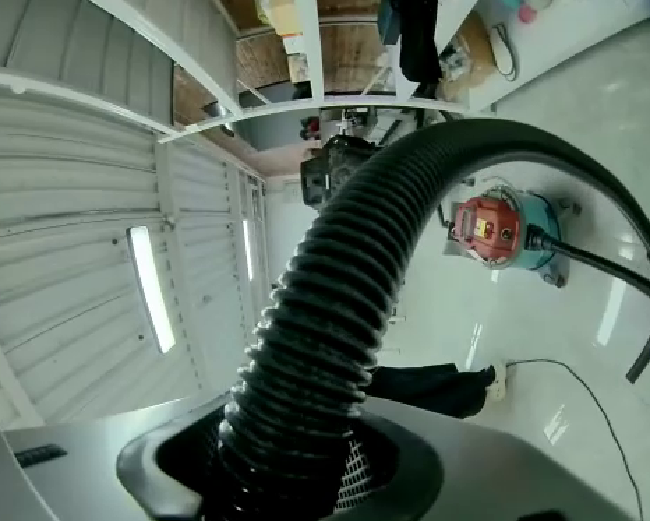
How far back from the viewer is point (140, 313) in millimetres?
1648

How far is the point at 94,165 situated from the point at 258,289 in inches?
175.31

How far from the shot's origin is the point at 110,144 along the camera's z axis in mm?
1292

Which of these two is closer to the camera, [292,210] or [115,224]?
[115,224]

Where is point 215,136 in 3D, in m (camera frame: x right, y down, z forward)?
(-1.414, -1.776, 2.498)

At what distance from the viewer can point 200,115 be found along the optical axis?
1.85 m

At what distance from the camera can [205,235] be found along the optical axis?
3.10 meters

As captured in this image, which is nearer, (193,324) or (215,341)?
(193,324)

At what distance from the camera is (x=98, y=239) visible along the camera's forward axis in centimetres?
121.5

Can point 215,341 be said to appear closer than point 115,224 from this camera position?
No

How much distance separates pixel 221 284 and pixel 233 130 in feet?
9.05

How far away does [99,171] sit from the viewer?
1205 millimetres

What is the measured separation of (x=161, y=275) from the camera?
202.6 cm

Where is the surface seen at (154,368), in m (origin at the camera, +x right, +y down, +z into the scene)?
(-1.913, 1.212, 1.711)

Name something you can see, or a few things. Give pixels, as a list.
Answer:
- vacuum cleaner [498, 229]
- hose [343, 295]

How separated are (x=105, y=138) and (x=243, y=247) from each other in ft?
10.29

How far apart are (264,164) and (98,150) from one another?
3347mm

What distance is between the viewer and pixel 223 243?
373.4 cm
